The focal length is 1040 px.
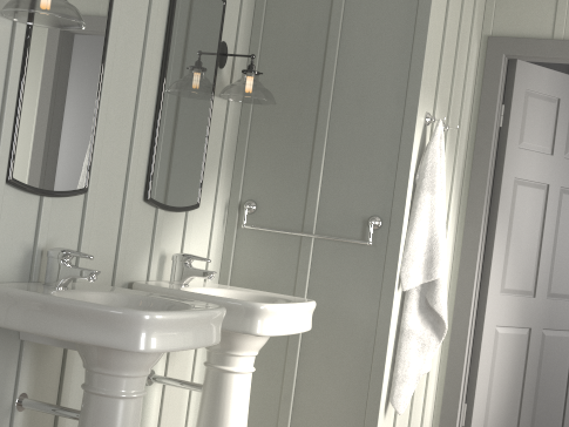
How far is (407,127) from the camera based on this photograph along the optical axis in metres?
4.11

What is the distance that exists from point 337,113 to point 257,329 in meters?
1.14

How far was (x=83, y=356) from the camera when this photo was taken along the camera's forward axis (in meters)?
2.94

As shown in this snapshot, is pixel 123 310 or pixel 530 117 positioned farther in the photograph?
pixel 530 117

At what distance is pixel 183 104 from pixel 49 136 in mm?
848

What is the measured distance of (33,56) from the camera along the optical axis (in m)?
2.96

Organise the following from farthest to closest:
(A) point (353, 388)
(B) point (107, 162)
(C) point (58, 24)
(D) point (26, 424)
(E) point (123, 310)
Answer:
1. (A) point (353, 388)
2. (B) point (107, 162)
3. (D) point (26, 424)
4. (C) point (58, 24)
5. (E) point (123, 310)

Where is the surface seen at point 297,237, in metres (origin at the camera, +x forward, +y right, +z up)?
(4.26, 0.05, -0.10)

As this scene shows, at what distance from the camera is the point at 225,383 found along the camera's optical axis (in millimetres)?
3681

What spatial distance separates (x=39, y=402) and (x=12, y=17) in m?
1.14

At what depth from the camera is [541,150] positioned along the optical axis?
17.1ft

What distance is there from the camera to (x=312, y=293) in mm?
4224

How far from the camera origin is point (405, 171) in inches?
162

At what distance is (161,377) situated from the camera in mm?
3857

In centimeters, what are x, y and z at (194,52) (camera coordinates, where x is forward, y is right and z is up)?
(388, -34, 61)

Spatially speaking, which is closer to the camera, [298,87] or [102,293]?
[102,293]

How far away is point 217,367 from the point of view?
3.68 metres

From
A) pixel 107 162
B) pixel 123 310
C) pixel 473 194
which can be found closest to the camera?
pixel 123 310

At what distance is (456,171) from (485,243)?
0.44 meters

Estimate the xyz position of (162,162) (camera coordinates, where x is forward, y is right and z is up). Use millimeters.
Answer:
(3750, -443, 185)

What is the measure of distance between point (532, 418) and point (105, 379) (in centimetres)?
302

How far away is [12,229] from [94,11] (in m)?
0.74

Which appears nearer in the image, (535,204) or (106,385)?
(106,385)
